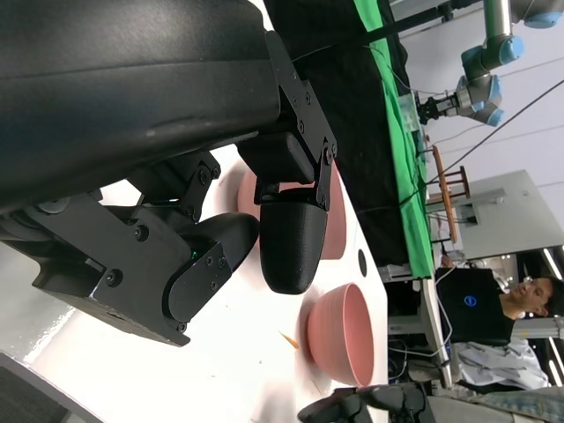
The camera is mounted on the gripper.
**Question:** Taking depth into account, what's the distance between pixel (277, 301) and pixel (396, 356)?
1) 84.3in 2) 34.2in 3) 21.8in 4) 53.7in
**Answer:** 4)

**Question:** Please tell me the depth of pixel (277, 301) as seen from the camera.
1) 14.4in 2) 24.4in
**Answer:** 1)

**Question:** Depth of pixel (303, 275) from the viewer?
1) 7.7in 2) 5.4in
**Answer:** 2)

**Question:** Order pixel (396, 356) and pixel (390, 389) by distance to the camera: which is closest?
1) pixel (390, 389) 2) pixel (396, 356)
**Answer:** 1)

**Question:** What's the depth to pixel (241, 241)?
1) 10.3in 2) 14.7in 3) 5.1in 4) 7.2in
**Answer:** 3)

